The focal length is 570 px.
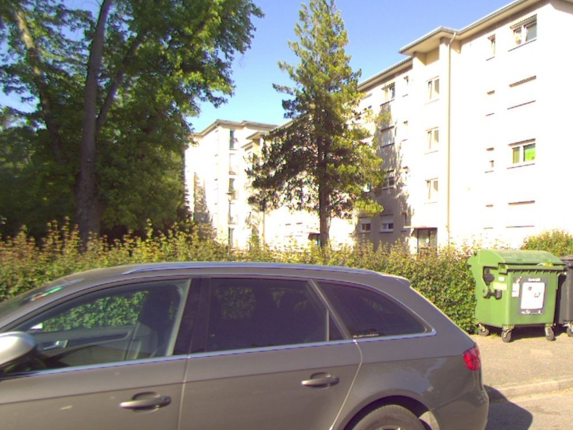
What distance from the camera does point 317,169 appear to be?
28.6 m

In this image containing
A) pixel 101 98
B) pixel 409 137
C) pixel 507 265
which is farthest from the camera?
pixel 409 137

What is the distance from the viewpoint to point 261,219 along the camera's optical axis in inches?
2222

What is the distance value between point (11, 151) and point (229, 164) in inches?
1778

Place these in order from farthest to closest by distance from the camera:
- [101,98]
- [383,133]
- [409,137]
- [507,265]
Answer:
[383,133]
[409,137]
[101,98]
[507,265]

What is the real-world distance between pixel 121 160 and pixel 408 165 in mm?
17988

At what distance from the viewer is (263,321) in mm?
4086

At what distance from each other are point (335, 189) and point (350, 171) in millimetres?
3382

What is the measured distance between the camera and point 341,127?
29407mm

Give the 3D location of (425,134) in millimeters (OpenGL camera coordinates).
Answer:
(7816, 4351, -31296)

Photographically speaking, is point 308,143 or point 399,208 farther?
point 399,208

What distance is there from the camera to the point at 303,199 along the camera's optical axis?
33.0 metres

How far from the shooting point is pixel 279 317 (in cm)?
406

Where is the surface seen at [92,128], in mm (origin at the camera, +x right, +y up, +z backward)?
(-6499, 2833, -21112)

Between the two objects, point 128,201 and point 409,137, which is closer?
point 128,201

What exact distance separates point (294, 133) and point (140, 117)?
1060 centimetres

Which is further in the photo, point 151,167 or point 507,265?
point 151,167

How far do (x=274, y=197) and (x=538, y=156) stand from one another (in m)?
13.6

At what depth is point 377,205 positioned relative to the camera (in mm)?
30055

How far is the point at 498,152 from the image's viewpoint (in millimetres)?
25830

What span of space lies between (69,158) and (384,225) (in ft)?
67.2

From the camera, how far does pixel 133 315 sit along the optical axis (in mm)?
4198

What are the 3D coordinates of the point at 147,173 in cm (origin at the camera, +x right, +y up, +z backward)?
(-465, 135, -2064)
